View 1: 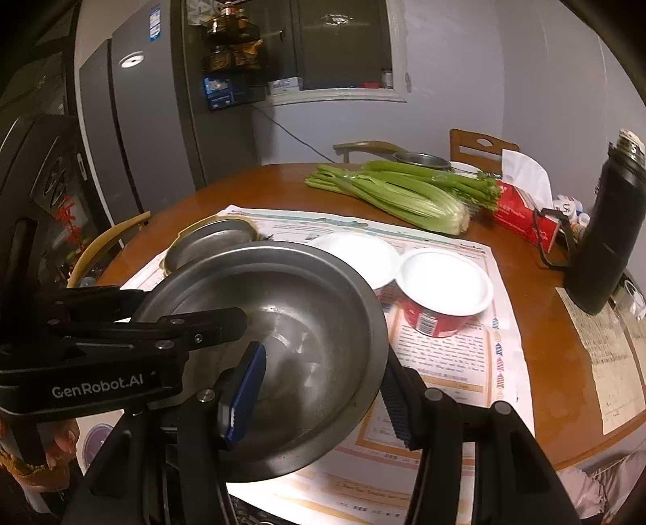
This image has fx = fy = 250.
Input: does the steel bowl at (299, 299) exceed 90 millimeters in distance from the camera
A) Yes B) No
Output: A) Yes
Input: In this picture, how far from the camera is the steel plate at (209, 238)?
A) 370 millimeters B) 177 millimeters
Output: A) 370 millimeters
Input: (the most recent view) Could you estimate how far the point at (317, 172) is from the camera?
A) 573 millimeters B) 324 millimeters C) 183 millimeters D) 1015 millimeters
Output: A) 573 millimeters
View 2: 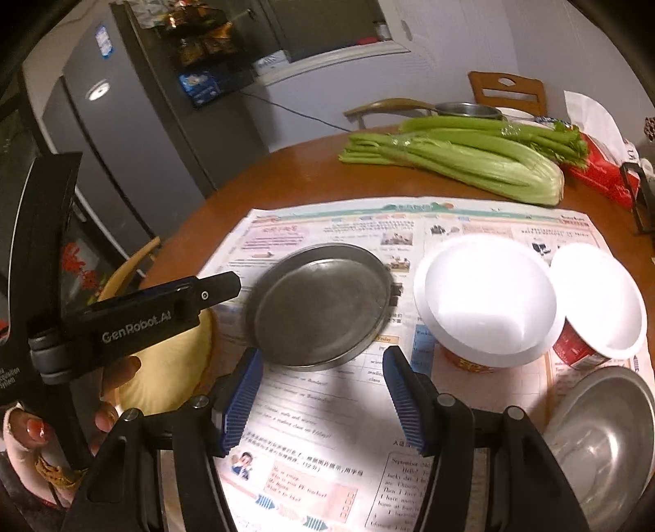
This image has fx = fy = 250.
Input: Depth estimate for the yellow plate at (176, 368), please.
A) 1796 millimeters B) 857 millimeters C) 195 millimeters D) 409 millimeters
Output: C) 195 millimeters
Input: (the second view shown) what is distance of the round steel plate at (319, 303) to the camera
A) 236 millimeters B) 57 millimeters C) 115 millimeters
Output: A) 236 millimeters
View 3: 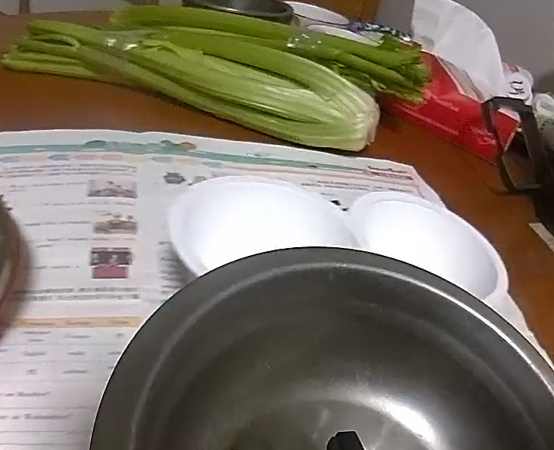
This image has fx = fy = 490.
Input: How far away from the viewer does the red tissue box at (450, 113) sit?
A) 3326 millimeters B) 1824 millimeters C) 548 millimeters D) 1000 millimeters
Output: C) 548 millimeters
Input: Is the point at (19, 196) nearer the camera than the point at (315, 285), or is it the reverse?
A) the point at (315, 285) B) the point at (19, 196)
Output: A) the point at (315, 285)
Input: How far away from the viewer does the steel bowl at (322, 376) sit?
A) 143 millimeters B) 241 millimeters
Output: A) 143 millimeters
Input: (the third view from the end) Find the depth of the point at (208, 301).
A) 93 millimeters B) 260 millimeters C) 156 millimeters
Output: C) 156 millimeters
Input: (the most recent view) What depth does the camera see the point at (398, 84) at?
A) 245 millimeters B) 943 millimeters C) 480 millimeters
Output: C) 480 millimeters
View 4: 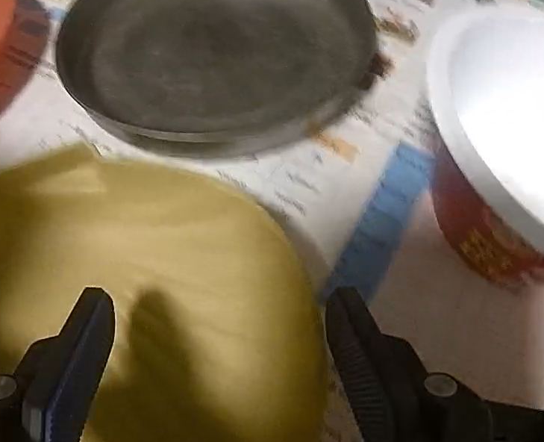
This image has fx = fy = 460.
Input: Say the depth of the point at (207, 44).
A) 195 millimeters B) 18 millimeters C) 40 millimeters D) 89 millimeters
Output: A) 195 millimeters
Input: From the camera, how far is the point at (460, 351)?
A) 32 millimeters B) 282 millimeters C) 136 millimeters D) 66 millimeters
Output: C) 136 millimeters
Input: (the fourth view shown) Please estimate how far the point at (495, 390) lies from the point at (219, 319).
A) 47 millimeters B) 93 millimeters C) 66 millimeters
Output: B) 93 millimeters
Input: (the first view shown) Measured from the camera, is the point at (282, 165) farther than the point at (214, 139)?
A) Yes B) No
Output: B) No
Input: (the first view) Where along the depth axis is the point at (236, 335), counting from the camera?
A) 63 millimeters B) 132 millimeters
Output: B) 132 millimeters
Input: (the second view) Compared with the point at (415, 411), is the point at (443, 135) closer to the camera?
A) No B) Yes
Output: A) No
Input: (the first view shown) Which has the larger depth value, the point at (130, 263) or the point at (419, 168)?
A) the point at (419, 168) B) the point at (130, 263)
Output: A) the point at (419, 168)
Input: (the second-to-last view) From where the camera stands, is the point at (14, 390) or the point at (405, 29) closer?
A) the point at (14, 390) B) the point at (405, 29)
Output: A) the point at (14, 390)
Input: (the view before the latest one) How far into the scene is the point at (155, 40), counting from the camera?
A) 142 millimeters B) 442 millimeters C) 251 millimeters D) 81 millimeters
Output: B) 442 millimeters
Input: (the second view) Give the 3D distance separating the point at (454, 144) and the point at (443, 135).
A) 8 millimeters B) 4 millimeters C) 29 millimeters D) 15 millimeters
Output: C) 29 millimeters
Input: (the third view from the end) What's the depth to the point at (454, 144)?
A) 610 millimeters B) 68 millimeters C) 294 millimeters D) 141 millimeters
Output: C) 294 millimeters
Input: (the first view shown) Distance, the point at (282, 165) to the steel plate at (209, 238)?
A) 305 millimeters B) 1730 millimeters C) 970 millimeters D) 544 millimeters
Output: D) 544 millimeters
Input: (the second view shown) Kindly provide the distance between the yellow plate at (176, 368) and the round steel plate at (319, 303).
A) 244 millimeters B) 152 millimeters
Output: B) 152 millimeters
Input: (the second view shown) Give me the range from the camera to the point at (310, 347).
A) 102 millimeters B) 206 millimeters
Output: B) 206 millimeters
